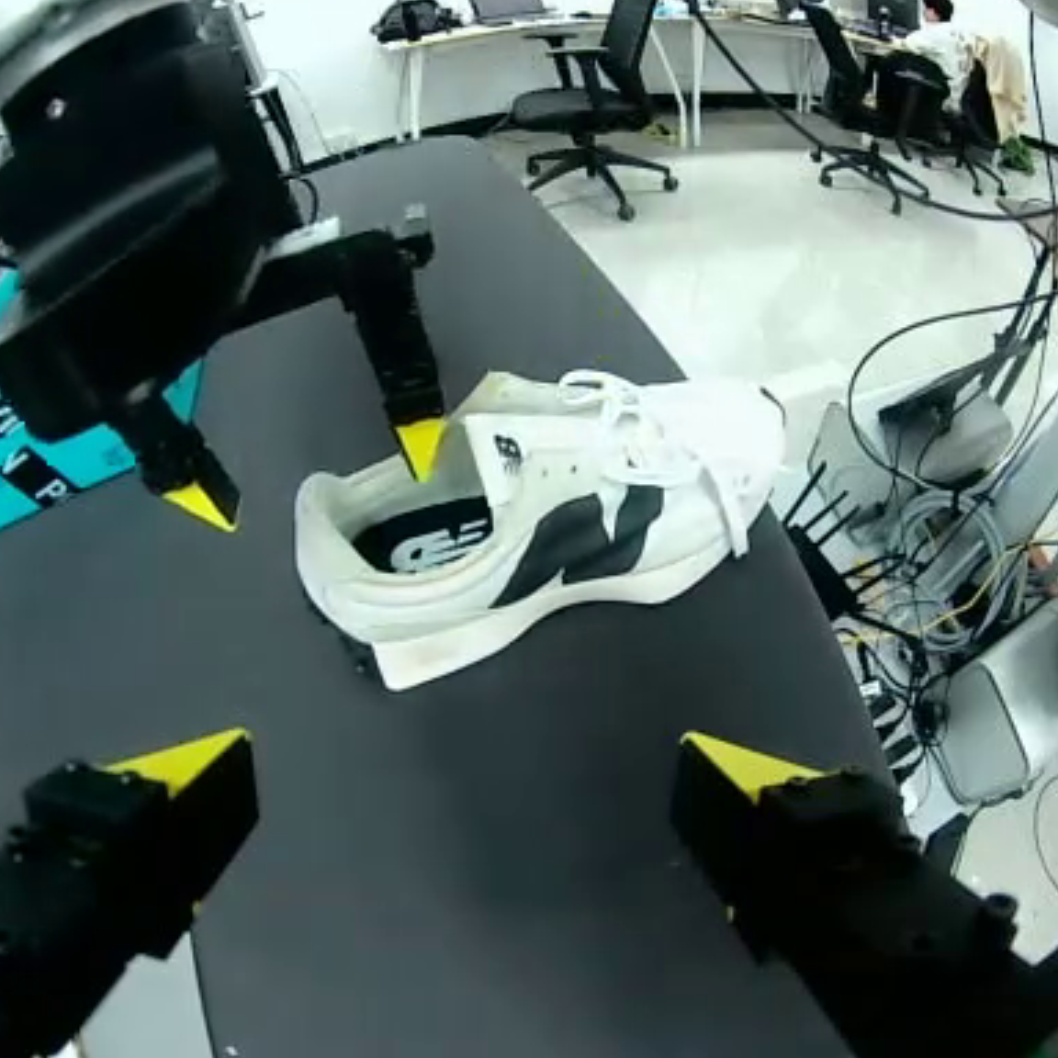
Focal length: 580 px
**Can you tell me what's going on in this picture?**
Two black robot grippers are positioned around a white sneaker with black accents on a dark table, with a person seated at a desk in the background.

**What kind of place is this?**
It looks like an office or lab, with desks, rolling chairs and lots of cables.

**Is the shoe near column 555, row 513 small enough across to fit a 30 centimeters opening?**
yes

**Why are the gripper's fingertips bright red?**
They're yellow, not red.

